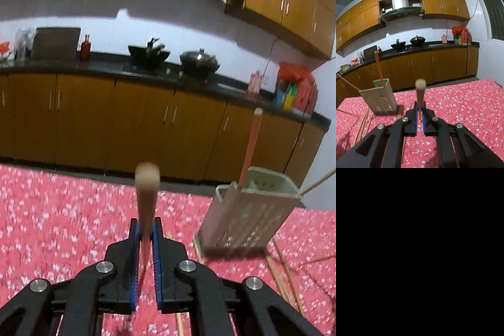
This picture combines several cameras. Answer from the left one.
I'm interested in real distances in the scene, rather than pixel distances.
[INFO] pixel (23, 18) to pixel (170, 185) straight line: 198 centimetres
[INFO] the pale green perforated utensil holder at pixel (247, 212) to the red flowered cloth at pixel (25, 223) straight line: 34 centimetres
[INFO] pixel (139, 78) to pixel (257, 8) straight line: 113 centimetres
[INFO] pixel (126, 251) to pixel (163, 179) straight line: 155 centimetres
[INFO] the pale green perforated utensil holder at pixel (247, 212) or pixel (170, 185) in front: the pale green perforated utensil holder at pixel (247, 212)
